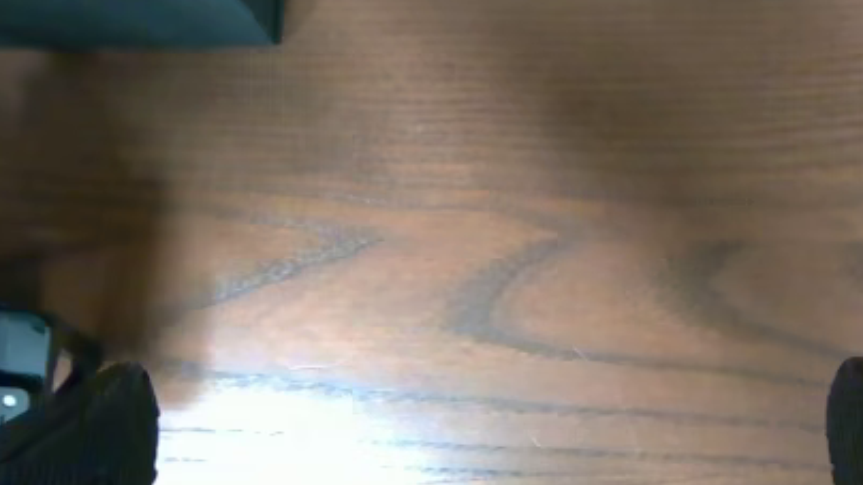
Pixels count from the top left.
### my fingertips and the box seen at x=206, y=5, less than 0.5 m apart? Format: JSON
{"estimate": true}

